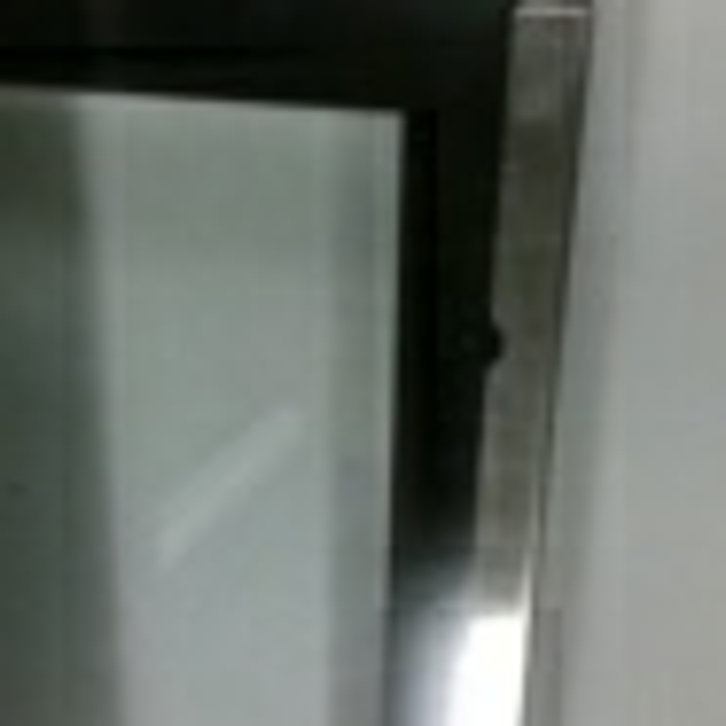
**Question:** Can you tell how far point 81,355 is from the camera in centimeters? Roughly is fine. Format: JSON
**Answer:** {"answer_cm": 28}

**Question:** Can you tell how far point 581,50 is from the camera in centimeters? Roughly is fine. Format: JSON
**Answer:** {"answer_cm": 19}

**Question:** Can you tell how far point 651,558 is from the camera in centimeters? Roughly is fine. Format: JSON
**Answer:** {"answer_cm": 28}

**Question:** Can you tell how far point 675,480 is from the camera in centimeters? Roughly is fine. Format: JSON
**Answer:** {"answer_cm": 27}

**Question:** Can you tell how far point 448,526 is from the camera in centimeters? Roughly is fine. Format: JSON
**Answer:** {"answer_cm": 23}

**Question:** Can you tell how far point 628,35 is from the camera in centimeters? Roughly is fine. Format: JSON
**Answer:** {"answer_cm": 24}

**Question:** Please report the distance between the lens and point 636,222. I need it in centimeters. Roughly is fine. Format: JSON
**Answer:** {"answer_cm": 25}

